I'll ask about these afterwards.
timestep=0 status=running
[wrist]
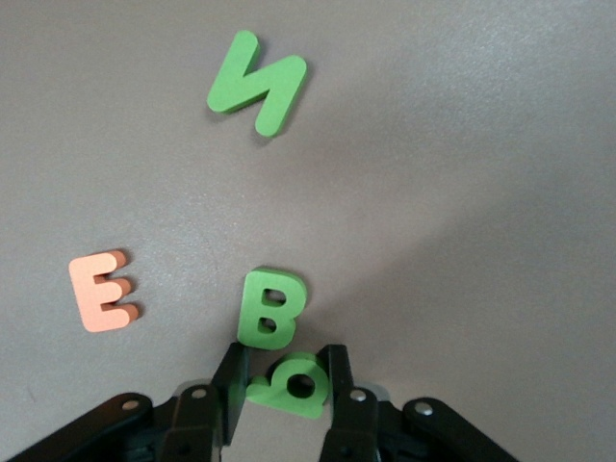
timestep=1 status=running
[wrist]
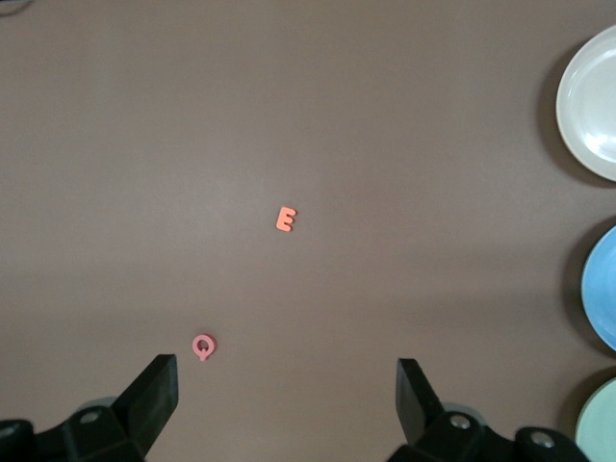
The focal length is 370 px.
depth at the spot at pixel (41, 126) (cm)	56.8
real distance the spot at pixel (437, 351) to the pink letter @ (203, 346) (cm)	33.4
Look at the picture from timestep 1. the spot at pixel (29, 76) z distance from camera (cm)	56.7
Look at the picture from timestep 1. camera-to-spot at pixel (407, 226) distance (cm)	51.0
